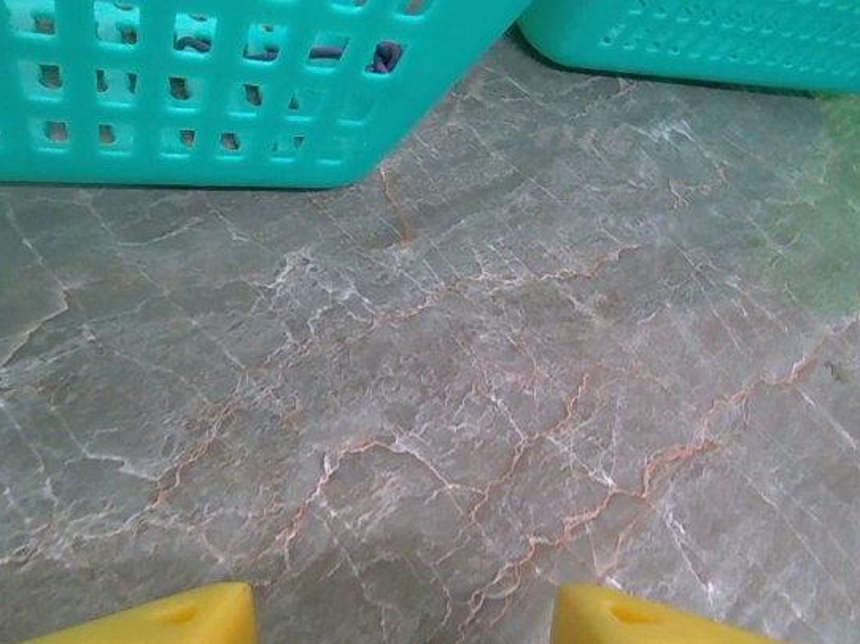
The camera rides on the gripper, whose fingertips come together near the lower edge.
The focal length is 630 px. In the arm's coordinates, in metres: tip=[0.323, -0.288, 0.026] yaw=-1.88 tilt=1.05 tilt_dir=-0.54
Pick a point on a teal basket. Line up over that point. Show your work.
Teal basket: at (283, 94)
Spot straight below the gripper: (370, 632)
Error right in the image ≈ -0.031 m
Error up in the image ≈ 0.080 m
Image right, in the arm's axes = (cos(yaw), sin(yaw)) = (cos(-1.88), sin(-1.88)) = (-0.304, -0.953)
Image up, in the arm's axes = (-sin(yaw), cos(yaw)) = (0.953, -0.304)
Move = error right × image right + error up × image up = -0.031 × (-0.304, -0.953) + 0.080 × (0.953, -0.304) = (0.086, 0.005) m
Target = tip + move = (0.323, -0.288) + (0.086, 0.005) = (0.409, -0.283) m
Distance to move = √(0.086² + 0.005²) = 0.086 m
Lined up already (within 0.02 m)? 0.086 ≥ 0.02, so no
